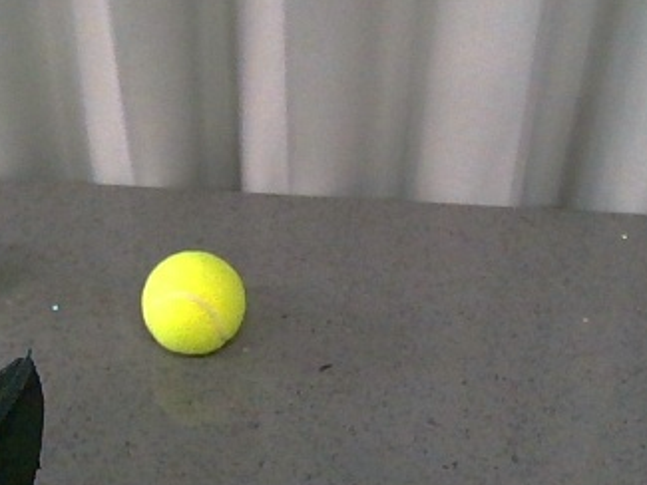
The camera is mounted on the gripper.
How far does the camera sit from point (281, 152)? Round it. About 0.70 meters.
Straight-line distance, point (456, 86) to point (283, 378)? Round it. About 0.31 meters.
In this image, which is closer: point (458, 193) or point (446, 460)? Point (446, 460).
